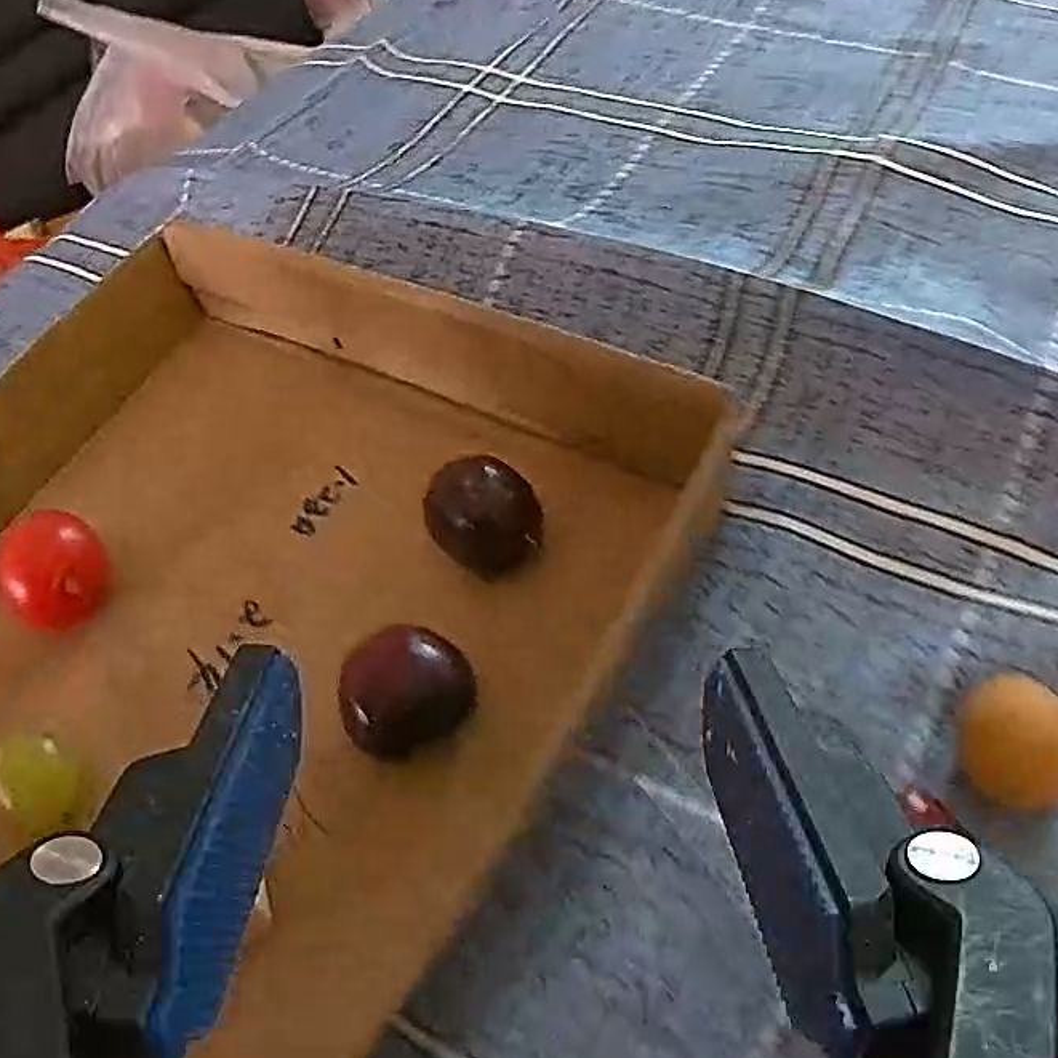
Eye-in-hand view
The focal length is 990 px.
real distance the tan round fruit at x=1025, y=754 to the cloth at x=909, y=168:
20.3 cm.
camera depth of the dark purple fruit at x=402, y=689:
19.8 cm.
the dark purple fruit at x=402, y=689 real width:
2.9 cm.
deeper object, the cloth vs the tan round fruit at x=1025, y=754:
The cloth.
